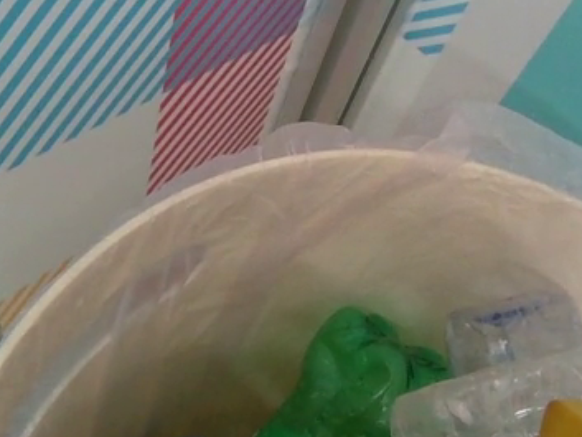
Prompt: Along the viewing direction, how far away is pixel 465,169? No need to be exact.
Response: 22 cm.

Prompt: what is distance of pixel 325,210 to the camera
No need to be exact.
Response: 23 cm.

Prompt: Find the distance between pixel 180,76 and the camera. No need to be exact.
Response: 27 cm.

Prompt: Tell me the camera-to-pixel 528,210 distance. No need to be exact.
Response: 23 cm.

